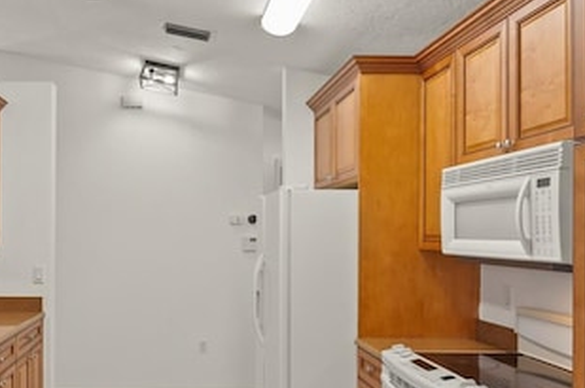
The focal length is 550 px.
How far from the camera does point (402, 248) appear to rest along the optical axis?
3162 millimetres

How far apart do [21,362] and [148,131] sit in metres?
2.52

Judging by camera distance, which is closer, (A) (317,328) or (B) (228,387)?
(A) (317,328)

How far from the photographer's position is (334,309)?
3105 millimetres

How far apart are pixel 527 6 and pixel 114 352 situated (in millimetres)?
4094

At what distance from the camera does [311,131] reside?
4.34 m

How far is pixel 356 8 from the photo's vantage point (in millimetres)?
3051

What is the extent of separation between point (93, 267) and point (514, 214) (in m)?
3.75

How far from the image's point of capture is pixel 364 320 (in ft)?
10.2

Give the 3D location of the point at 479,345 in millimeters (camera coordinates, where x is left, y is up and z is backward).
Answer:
(-923, -788, -3053)

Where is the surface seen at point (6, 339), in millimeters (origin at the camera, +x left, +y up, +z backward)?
(1590, -815, -2750)

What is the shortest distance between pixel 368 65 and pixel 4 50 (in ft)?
10.3

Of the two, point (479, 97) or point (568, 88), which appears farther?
point (479, 97)

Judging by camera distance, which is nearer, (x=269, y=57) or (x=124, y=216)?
(x=269, y=57)

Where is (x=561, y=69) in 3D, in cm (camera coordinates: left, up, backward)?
(-89, 42, -216)

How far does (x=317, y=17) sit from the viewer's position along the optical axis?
3235mm

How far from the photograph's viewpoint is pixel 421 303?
3170 mm

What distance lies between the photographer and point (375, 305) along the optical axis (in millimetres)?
3122

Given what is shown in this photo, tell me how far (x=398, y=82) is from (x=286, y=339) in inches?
60.2

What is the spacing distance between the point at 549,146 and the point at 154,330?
3819mm

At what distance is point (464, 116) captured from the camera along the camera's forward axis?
277 cm

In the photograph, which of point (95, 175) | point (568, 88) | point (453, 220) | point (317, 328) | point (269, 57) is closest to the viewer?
point (568, 88)

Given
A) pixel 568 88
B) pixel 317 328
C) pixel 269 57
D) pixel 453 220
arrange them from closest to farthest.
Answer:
pixel 568 88 → pixel 453 220 → pixel 317 328 → pixel 269 57
